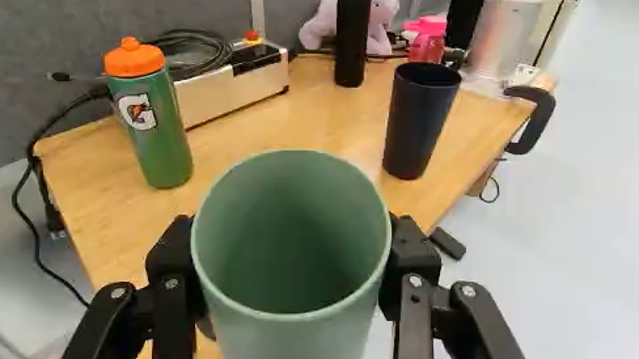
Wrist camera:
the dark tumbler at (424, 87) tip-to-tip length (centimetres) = 18
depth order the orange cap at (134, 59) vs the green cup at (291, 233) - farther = orange cap
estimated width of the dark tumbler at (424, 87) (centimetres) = 7
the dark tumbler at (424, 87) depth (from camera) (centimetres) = 40
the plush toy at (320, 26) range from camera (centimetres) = 91
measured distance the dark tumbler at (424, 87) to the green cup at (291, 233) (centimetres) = 30
